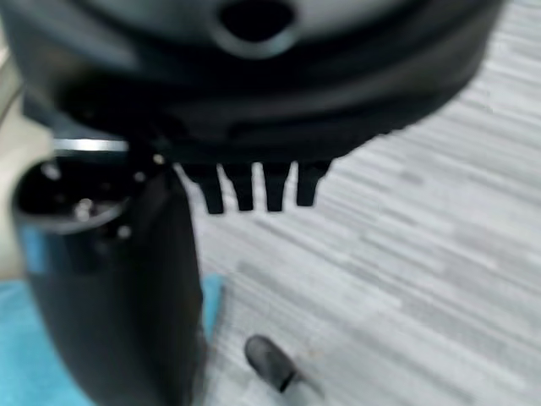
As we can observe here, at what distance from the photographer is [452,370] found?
19.13 inches

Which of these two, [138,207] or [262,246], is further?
[262,246]

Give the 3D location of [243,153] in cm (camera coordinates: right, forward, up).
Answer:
(-0.7, 7.1, 1.6)

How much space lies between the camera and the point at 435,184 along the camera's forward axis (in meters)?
0.669

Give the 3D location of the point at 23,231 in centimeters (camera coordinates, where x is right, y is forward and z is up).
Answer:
(-5.7, 5.9, -0.5)

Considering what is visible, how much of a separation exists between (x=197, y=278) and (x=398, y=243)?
0.619 m

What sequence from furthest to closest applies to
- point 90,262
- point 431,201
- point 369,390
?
1. point 431,201
2. point 369,390
3. point 90,262

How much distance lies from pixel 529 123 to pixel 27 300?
1.207m

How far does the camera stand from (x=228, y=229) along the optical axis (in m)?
0.689

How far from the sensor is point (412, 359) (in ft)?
1.646

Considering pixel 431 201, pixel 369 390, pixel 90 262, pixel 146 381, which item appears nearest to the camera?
pixel 90 262

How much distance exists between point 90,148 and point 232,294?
584 mm

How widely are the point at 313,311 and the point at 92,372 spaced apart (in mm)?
545

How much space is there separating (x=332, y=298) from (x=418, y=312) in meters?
0.176

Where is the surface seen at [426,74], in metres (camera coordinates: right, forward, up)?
(0.031, 0.051, 0.027)

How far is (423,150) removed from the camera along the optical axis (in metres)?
0.718

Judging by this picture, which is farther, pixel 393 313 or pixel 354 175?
pixel 354 175

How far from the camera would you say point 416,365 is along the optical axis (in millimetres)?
497

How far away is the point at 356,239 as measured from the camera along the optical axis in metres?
0.630

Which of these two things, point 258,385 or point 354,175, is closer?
point 258,385

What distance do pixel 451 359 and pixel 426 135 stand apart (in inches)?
22.59

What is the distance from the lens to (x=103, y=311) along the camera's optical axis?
0.215 feet

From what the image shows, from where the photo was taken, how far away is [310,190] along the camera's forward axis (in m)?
0.136
